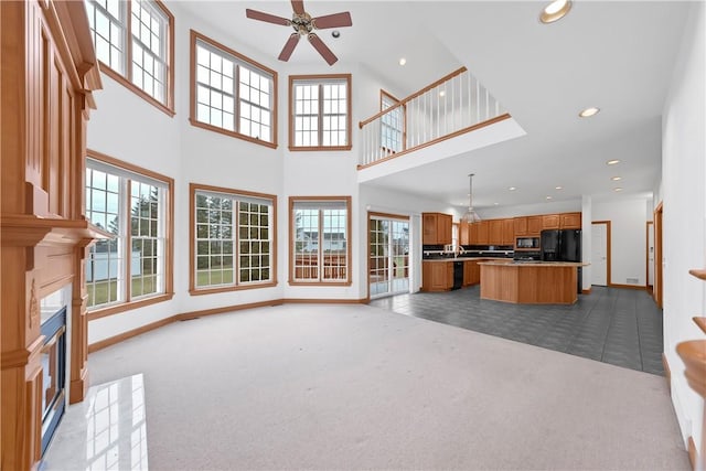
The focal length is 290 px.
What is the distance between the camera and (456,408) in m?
2.21

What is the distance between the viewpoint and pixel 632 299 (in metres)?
6.55

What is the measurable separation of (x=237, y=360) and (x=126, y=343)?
1642 mm

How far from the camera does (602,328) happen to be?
4355 millimetres

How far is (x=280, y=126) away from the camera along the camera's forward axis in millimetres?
6059

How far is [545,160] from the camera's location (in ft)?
14.8

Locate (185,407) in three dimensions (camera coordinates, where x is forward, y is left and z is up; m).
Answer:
(2.22, 1.27, -1.31)

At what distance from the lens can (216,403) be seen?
2.29 metres

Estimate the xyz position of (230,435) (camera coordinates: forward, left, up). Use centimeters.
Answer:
(191, 81, -131)

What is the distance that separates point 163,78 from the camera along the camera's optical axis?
4504 millimetres

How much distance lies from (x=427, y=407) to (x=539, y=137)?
3.33 m

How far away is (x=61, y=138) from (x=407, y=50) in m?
6.30

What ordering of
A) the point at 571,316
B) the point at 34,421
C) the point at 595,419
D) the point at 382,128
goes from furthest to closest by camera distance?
1. the point at 382,128
2. the point at 571,316
3. the point at 595,419
4. the point at 34,421

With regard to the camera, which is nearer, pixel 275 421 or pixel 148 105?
pixel 275 421

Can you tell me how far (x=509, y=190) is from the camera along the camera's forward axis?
6.96 meters

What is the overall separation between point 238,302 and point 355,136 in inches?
159

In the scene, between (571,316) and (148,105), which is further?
(571,316)

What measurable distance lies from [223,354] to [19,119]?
2899 mm

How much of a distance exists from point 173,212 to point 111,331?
1841 mm

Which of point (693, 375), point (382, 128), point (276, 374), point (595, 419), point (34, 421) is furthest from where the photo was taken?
point (382, 128)

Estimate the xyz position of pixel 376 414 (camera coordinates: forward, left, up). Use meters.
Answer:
(2.14, -0.17, -1.31)

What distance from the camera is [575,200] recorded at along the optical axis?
8.34 metres

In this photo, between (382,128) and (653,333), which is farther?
(382,128)
